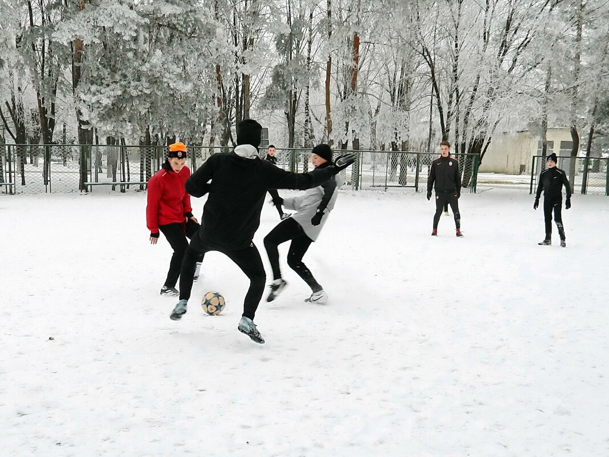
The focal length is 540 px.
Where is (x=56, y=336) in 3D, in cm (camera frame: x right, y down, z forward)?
(-215, 94, 470)

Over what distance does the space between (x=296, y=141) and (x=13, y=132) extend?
25.7m

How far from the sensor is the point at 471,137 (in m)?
23.8

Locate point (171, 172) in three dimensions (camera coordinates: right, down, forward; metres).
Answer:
(-1.46, -0.62, 5.95)

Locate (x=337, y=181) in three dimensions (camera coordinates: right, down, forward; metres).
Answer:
(0.36, -0.52, 5.88)

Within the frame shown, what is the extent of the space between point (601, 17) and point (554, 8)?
8.06 ft

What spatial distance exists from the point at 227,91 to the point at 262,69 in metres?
4.96

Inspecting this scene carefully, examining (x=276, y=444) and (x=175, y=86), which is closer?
(x=276, y=444)

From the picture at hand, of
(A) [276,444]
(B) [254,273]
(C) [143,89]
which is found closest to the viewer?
(A) [276,444]

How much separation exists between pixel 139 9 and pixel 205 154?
6.23 m

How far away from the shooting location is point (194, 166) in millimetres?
22625

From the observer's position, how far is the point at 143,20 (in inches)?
719

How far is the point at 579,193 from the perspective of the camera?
24.8 meters

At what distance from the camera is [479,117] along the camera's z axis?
22.0 metres

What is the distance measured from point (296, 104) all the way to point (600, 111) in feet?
46.0

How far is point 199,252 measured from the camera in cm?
464

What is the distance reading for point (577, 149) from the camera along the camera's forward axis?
24.4 meters

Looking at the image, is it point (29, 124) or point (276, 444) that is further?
point (29, 124)

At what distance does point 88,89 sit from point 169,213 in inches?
577

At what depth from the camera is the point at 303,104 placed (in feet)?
102

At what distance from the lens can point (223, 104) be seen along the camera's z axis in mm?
27562

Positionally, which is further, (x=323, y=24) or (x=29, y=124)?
(x=29, y=124)

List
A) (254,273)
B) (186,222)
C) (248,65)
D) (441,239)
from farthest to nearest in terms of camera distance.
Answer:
(248,65), (441,239), (186,222), (254,273)
